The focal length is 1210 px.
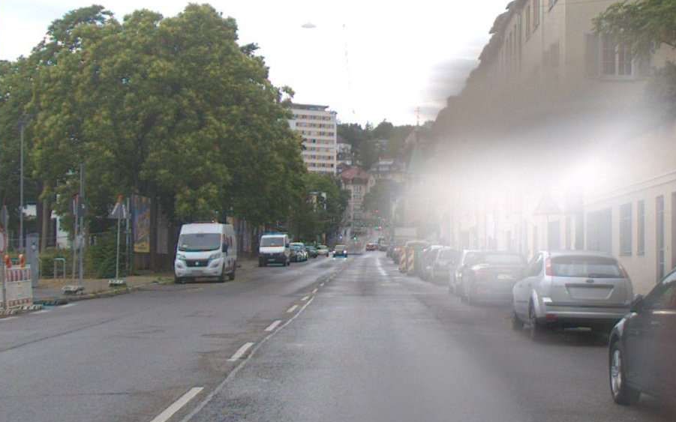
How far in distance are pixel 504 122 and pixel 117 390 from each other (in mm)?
56586

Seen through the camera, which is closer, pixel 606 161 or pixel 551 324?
pixel 551 324

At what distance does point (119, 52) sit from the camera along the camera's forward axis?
187 ft

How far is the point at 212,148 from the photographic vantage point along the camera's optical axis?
5665 centimetres

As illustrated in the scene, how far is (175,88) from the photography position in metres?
63.9

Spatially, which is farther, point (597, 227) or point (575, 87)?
point (575, 87)

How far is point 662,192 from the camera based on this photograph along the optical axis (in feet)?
100

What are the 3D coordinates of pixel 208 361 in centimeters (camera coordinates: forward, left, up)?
(1552, 165, -184)

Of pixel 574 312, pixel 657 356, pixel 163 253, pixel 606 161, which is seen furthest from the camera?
pixel 163 253

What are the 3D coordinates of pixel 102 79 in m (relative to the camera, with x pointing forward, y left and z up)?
(55.49, 10.64, 5.65)

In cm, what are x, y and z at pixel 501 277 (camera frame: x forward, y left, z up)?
(3091, -420, -163)

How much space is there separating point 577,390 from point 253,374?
384cm

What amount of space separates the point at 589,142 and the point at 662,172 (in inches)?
423

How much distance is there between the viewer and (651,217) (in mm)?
31775

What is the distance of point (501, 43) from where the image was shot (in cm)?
6889

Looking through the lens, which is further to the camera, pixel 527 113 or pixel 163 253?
pixel 163 253

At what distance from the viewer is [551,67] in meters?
47.9

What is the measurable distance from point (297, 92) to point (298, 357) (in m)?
43.8

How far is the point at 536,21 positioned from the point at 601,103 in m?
9.30

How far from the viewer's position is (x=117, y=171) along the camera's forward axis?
64764mm

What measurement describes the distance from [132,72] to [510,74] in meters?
19.1

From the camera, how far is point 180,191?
5636 cm

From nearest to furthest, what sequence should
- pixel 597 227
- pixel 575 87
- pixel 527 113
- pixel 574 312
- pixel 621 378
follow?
pixel 621 378
pixel 574 312
pixel 597 227
pixel 575 87
pixel 527 113
